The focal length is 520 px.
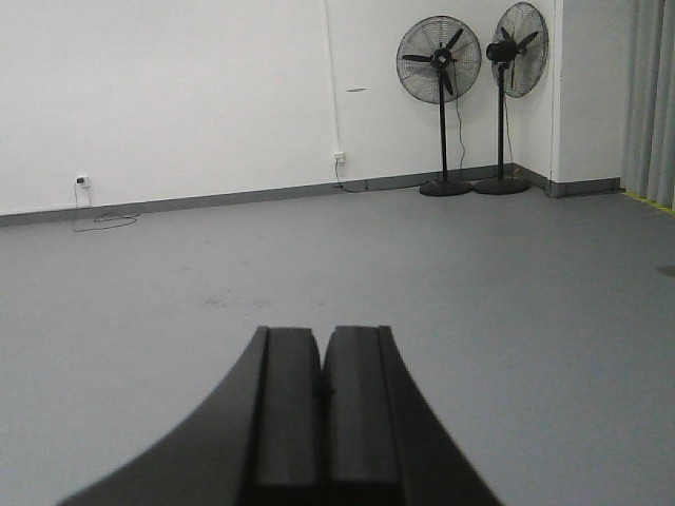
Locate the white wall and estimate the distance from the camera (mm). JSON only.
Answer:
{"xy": [158, 85], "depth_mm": 3930}

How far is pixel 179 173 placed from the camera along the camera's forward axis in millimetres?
4153

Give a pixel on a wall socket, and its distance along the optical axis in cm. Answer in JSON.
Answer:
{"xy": [339, 157], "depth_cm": 408.1}

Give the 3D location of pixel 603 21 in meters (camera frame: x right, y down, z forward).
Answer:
(1.658, -1.249, 3.074)

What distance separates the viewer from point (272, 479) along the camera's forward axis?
3.27 inches

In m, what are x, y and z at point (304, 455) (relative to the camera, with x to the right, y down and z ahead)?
(-0.003, 0.037, 0.086)

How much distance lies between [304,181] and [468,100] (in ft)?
4.57

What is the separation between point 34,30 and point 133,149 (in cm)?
105.8

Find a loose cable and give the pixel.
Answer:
(76, 198)

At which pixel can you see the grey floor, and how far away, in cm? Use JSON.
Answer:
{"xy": [158, 316], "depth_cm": 236.1}

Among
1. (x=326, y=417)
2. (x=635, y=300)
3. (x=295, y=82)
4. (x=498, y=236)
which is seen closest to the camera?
(x=326, y=417)

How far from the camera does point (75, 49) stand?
384.4 cm

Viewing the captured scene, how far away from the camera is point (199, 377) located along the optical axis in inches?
72.35

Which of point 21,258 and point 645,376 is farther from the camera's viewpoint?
point 21,258

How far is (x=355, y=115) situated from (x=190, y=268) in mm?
1840

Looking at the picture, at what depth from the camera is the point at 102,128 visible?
4.03 m

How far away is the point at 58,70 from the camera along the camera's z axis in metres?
3.89

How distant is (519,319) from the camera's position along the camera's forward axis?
6.484 ft

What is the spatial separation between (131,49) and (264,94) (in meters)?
1.01

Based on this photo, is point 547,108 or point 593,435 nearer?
point 593,435

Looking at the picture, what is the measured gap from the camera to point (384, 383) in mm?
102
